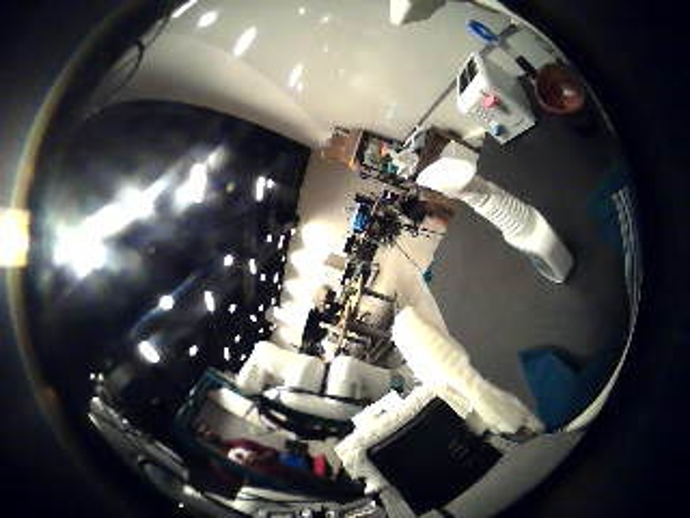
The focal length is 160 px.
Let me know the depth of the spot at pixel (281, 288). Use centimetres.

642.1 centimetres

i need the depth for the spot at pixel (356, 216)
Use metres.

4.776 metres

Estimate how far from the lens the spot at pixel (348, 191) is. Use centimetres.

503.6 centimetres

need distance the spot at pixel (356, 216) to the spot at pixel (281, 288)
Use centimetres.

421.7 centimetres

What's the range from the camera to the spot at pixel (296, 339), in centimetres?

635.7 centimetres

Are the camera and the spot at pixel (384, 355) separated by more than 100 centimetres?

yep

